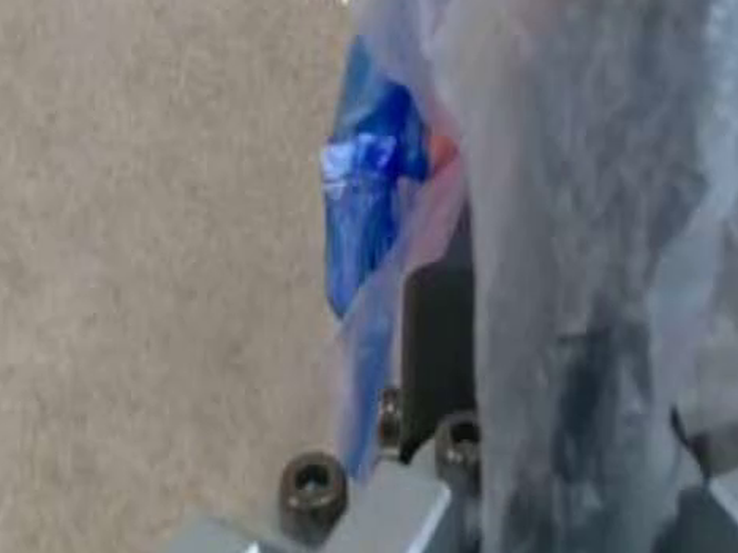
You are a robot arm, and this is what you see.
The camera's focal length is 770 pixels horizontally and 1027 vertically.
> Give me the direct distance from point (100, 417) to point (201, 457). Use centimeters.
Looks like 6.1 centimeters.
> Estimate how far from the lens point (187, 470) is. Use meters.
Somewhere near 0.468 meters.
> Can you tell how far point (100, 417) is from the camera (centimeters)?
46.7 centimeters, roughly.
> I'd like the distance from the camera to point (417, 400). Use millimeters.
That's 115 millimeters.
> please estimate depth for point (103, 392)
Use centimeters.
46.7 centimeters from the camera.
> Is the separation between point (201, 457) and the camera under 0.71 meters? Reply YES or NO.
YES
